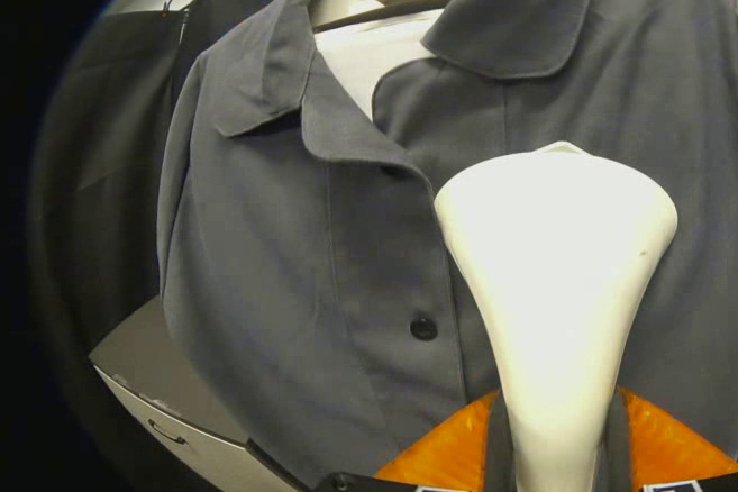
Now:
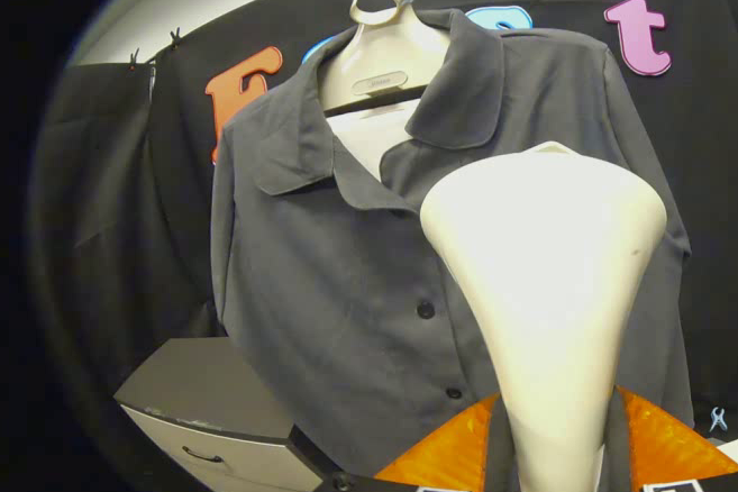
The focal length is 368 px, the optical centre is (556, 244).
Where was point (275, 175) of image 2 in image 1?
[235, 109]
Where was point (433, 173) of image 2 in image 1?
[456, 118]
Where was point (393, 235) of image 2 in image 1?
[383, 207]
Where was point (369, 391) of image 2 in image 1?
[335, 418]
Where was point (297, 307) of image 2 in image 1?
[248, 295]
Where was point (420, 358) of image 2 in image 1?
[405, 394]
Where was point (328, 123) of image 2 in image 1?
[314, 38]
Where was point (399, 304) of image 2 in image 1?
[383, 310]
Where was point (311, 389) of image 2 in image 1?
[266, 400]
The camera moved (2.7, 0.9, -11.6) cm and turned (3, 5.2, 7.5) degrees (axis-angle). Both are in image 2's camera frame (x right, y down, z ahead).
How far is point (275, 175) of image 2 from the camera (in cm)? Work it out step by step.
Same point in image 1: (235, 109)
Lens distortion: too large to triangulate
Estimated depth ≈ 24.9 cm
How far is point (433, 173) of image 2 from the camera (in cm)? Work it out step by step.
Same point in image 1: (456, 118)
Lens distortion: too large to triangulate
Estimated depth ≈ 27.5 cm
